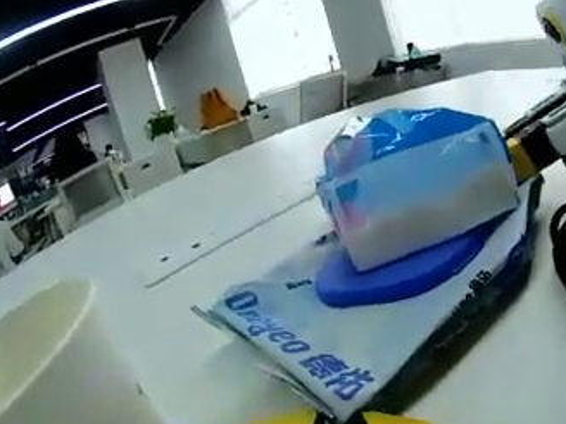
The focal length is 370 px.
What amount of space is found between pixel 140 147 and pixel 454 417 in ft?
19.285

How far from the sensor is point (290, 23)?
3.607 metres

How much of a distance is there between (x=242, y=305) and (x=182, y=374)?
0.054 metres

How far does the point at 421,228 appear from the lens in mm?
171

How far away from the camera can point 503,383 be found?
4.17 inches

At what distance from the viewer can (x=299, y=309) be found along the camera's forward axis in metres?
0.172

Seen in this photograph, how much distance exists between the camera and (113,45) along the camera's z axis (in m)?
5.053

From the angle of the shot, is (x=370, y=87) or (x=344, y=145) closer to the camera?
(x=344, y=145)

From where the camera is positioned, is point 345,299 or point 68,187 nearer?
point 345,299

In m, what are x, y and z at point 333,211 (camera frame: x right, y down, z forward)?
(0.025, 0.000, 0.182)

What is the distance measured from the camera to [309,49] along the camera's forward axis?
3.563 meters

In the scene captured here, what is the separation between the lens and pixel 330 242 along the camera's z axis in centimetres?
23.5

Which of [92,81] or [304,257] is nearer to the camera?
[304,257]

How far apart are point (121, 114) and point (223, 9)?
87.09 inches

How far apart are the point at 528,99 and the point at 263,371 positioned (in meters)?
0.740

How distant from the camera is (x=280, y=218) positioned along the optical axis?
0.358 m

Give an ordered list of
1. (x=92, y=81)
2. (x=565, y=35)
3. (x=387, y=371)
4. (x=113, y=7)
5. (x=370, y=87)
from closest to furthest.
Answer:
(x=387, y=371) < (x=565, y=35) < (x=370, y=87) < (x=113, y=7) < (x=92, y=81)

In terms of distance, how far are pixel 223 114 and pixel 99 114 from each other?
10.838ft

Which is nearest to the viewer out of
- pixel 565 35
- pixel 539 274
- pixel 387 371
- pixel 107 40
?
pixel 387 371

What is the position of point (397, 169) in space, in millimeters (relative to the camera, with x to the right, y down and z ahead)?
(56, -21, 174)

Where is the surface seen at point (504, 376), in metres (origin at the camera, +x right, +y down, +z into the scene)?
(0.082, 0.062, 0.109)

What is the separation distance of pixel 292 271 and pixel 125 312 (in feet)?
0.529

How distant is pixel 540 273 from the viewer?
0.151 meters
